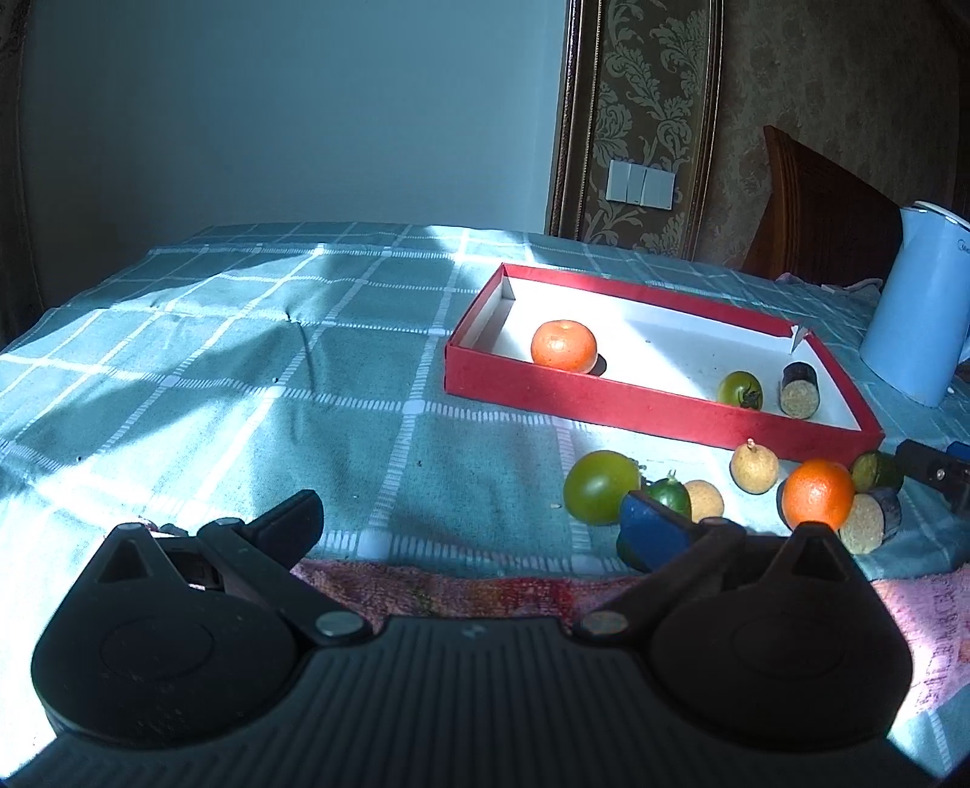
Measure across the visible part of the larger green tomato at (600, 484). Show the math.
True size: about 3.4 cm
Edge pixels: (578, 519), (621, 454)
Size in pixels = sqrt((621 - 578)^2 + (519 - 454)^2) = 78 px
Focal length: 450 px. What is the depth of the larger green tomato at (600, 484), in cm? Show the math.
Distance from the camera = focal length * true size / size in pixels = 450 * 3.4 / 78 = 19.6 cm
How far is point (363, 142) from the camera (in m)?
0.78
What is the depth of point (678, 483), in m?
0.17
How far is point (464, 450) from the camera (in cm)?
23.7
